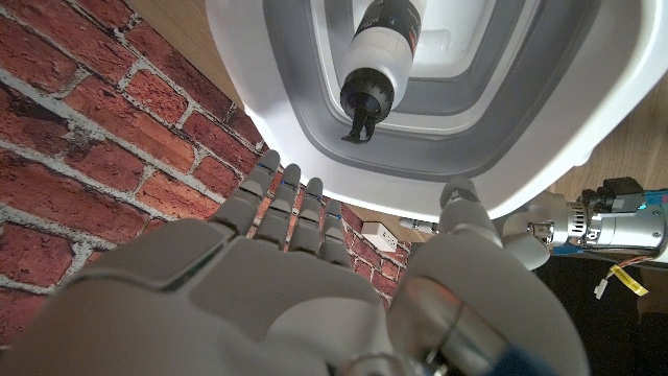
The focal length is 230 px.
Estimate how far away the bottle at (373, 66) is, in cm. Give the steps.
Physical span ≈ 5.8 cm
Edge pixels: (344, 59), (408, 76)
Apparent span = √((408 - 344)² + (76 - 59)²) = 66 px
Distance = focal length × physical span / apparent span = 230 × 5.8 / 66 = 20.2 cm
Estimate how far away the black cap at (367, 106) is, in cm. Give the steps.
Physical span ≈ 4.0 cm
Edge pixels: (341, 106), (390, 106)
Apparent span = 390 - 341 = 49 px
Distance = focal length × physical span / apparent span = 230 × 4.0 / 49 = 18.8 cm
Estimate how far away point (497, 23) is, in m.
0.23
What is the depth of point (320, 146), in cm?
28.1
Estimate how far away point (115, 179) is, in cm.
37.1
